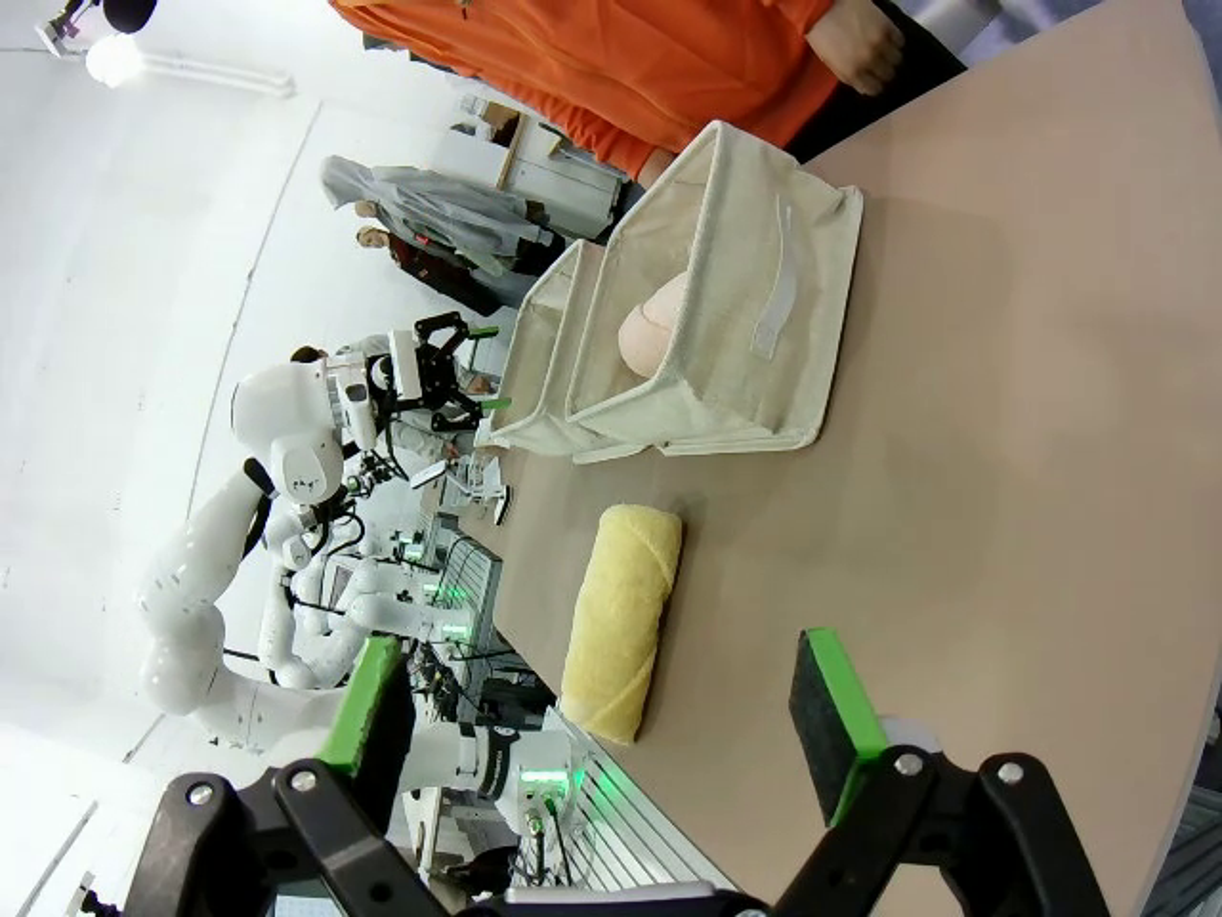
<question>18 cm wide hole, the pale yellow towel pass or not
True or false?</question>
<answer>True</answer>
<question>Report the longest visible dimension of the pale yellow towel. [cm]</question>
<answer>21.1</answer>
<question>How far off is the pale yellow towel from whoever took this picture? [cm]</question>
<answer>60.6</answer>
